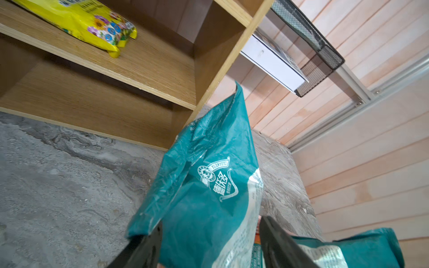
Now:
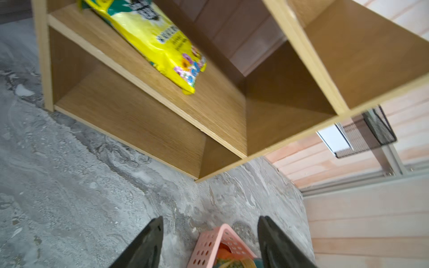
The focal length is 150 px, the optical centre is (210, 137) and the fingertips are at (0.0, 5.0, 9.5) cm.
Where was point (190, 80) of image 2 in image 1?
[109, 39]
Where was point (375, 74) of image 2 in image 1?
out of view
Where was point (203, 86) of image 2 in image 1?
[138, 51]
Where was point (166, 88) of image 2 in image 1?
[88, 53]
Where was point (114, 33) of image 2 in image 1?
[16, 8]
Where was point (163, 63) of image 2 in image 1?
[75, 27]
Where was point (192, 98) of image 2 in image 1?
[123, 60]
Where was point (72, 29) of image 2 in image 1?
out of view
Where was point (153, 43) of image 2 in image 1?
[57, 7]
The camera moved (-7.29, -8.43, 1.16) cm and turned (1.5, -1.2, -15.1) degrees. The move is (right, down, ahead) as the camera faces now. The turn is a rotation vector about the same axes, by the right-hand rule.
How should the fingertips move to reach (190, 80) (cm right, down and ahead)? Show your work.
Same point in image 1: (109, 39)
Lens distortion: small
With the camera's turn undone = (109, 39) rotated by (-1.5, 1.2, 15.1) degrees = (143, 24)
Parallax in y = 24 - 80 = -56 px
Pixels from centre = 24 - 137 = -113 px
Depth = (focal length × move down - pixels from centre × move ahead) / parallax = (150 × (-8.43) - (-113) × 1.16) / (-56) = (-1264.5 - (-131.08)) / (-56) = -1133.42 / (-56) = 20.2 cm
Right of the camera ≈ -2.8 cm
Down from the camera ≈ -7.1 cm
From the fingertips = (right, down, depth) - fingertips = (-2.8, -7.1, 20.2) - (0.0, 5.0, 9.5) = (-2.8, -12.1, 10.7) cm
Would closing now pinch that exact spot? no
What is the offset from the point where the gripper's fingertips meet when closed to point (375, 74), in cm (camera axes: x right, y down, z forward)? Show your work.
Same point in image 1: out of view, so can't triangulate
Estimated depth ≈ 16.9 cm
Right of the camera ≈ 18.6 cm
Down from the camera ≈ -6.7 cm
From the fingertips = (right, down, depth) - fingertips = (18.6, -6.7, 16.9) - (0.0, 5.0, 9.5) = (18.6, -11.7, 7.4) cm
Would closing now pinch that exact spot? no
